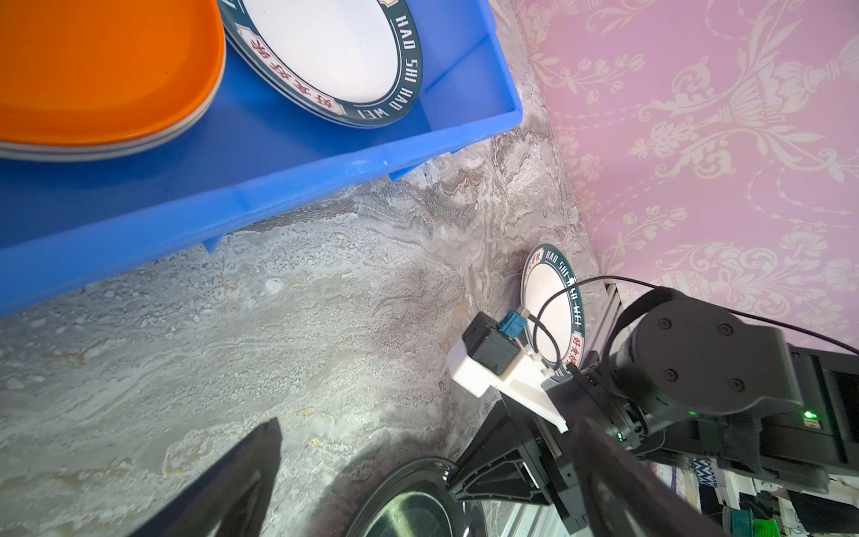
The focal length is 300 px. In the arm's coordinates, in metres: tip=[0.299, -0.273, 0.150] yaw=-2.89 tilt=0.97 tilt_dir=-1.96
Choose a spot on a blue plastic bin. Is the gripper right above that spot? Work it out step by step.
Blue plastic bin: pixel (228, 191)
Spot straight below the gripper: (280, 392)
Offset right in the image: about -0.056 m
Offset up in the image: about 0.075 m
Image right, in the arm's axes = (cos(yaw), sin(yaw)) = (cos(-2.89), sin(-2.89)) = (-0.969, -0.249)
Image up, in the arm's axes = (-sin(yaw), cos(yaw)) = (0.249, -0.969)
Move = offset right * image right + offset up * image up = -0.056 * (-0.969, -0.249) + 0.075 * (0.249, -0.969) = (0.073, -0.059) m
Target = tip + move = (0.299, -0.273) + (0.073, -0.059) = (0.372, -0.332) m
Length of the move = sqrt(0.073^2 + (-0.059)^2) = 0.094 m
Lined up (within 0.02 m)? 0.094 >= 0.02, so no
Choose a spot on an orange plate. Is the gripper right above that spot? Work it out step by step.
Orange plate: pixel (108, 68)
Spot straight below the gripper: (280, 392)
Offset right in the image: about -0.101 m
Offset up in the image: about 0.140 m
Image right, in the arm's axes = (cos(yaw), sin(yaw)) = (cos(-2.89), sin(-2.89)) = (-0.969, -0.249)
Image up, in the arm's axes = (-sin(yaw), cos(yaw)) = (0.249, -0.969)
Move = offset right * image right + offset up * image up = -0.101 * (-0.969, -0.249) + 0.140 * (0.249, -0.969) = (0.133, -0.111) m
Target = tip + move = (0.299, -0.273) + (0.133, -0.111) = (0.432, -0.384) m
Length of the move = sqrt(0.133^2 + (-0.111)^2) = 0.173 m
Lined up (within 0.02 m)? 0.173 >= 0.02, so no
